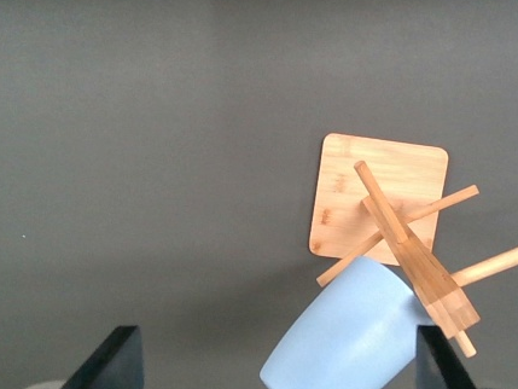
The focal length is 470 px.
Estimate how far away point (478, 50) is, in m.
0.599
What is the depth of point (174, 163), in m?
0.615
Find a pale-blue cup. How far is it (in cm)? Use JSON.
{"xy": [351, 341], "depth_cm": 29.3}
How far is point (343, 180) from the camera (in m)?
0.612
